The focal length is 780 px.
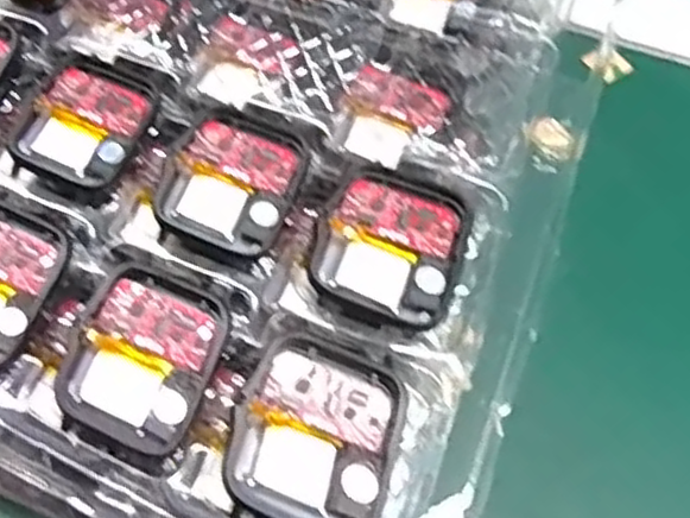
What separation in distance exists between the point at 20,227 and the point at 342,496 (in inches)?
4.37

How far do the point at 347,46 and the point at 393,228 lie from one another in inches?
2.63

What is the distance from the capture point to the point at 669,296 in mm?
327

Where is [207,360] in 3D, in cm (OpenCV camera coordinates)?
(-3.7, 2.5, 20.7)

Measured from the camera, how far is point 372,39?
258 millimetres

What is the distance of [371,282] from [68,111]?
10.5cm

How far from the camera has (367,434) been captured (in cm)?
20.8

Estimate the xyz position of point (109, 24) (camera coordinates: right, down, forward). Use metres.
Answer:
(-0.081, -0.081, 0.253)

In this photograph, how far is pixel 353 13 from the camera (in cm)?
26.3

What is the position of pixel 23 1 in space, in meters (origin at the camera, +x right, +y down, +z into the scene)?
(-0.109, -0.087, 0.241)

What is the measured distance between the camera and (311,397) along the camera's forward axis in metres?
0.206

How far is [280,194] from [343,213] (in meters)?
0.019

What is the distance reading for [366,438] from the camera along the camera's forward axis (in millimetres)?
207

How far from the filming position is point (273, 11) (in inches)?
10.22

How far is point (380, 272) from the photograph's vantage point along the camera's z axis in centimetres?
22.5

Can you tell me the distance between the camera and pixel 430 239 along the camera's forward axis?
0.754ft
